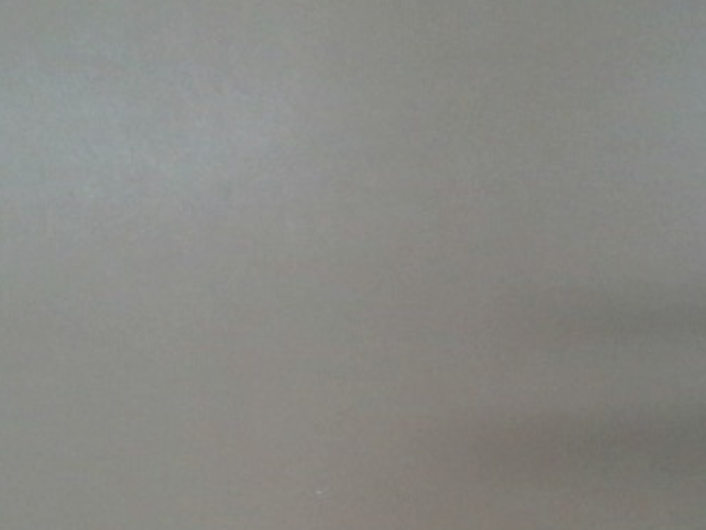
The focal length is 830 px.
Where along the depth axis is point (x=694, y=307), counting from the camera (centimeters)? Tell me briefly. Point (x=694, y=307) sits 58.8 cm from the camera.
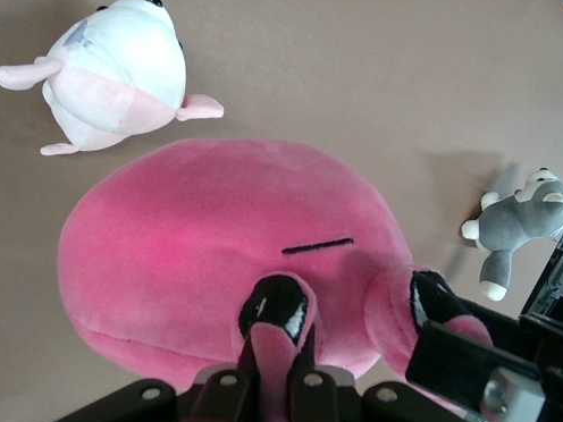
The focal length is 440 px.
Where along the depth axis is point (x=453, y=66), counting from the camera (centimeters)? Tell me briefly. Point (x=453, y=66) sits 69.5 cm from the camera.
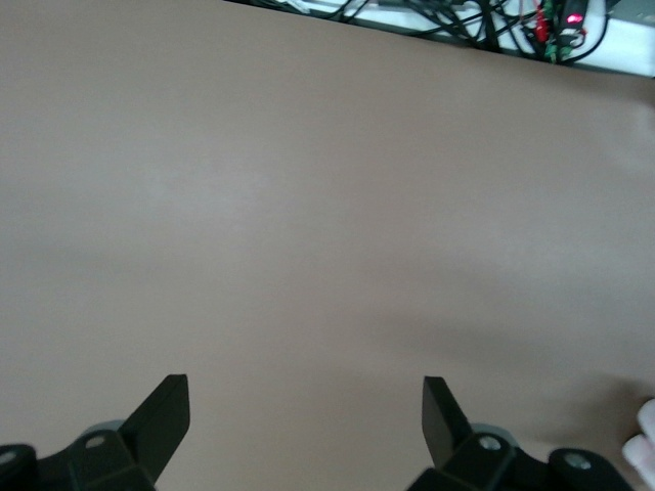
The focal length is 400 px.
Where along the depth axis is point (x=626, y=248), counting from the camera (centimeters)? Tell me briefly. Point (x=626, y=248) sits 52.1 cm from the camera.
